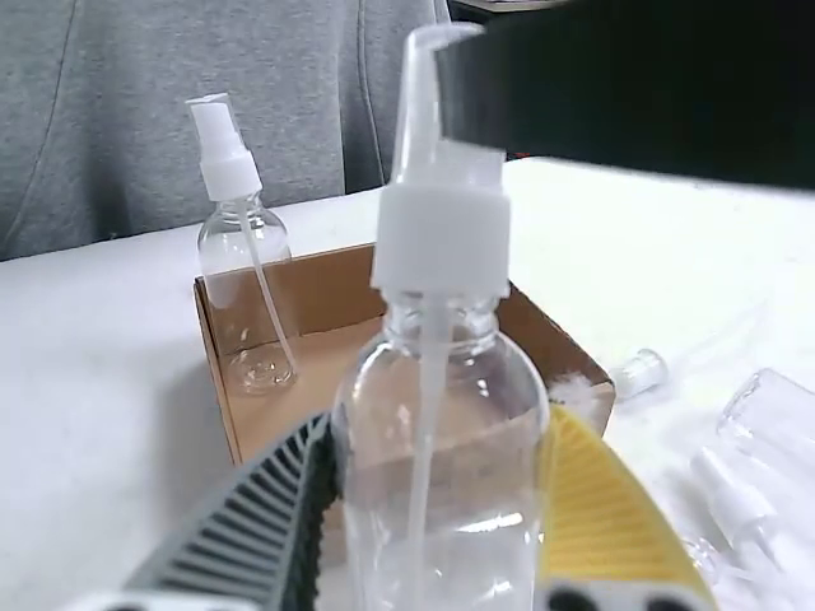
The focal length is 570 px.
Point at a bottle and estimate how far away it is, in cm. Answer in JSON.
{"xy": [245, 236], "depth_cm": 25.6}
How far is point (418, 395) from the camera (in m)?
0.106
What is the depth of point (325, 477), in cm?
10.8
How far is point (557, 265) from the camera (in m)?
0.416
